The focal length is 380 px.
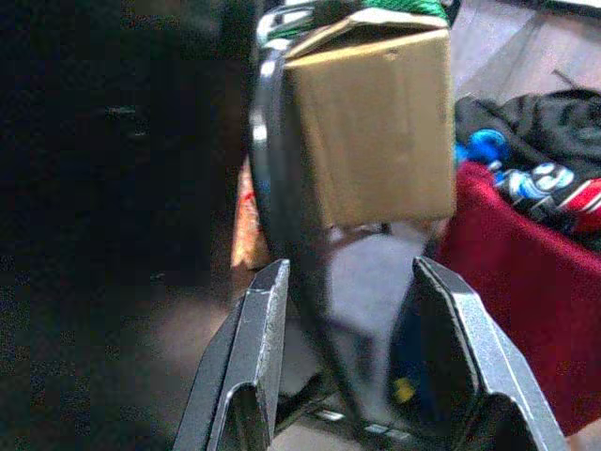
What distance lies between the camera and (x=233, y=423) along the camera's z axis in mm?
67

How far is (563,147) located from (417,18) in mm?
181

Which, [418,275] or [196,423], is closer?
[196,423]

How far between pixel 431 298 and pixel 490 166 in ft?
1.069

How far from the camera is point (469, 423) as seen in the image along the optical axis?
7.0 cm

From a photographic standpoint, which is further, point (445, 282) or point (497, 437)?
point (445, 282)

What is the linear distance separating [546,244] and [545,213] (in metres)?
0.030

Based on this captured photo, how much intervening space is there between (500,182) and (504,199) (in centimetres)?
1.8

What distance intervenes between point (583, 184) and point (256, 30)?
12.28 inches

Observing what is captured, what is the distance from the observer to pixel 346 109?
34.2cm

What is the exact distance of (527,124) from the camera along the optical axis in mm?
415

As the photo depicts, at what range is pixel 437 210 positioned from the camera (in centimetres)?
38.5

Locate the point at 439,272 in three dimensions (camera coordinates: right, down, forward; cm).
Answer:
(3.3, 1.2, 9.7)

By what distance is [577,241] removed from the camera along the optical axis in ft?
1.042

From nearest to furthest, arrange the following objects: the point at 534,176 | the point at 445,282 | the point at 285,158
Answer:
the point at 445,282 → the point at 285,158 → the point at 534,176

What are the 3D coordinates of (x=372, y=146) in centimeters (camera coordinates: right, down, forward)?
(5.9, -7.1, 35.7)

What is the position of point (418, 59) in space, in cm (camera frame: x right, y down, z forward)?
(8.8, -13.2, 30.9)

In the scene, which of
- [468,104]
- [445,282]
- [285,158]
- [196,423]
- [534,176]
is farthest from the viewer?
[468,104]

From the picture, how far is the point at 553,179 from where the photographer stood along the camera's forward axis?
12.87 inches

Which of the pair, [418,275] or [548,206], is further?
[548,206]

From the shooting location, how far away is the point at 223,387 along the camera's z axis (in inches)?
2.64

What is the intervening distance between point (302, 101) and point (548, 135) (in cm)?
23.8

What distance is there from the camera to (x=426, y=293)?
0.097 m
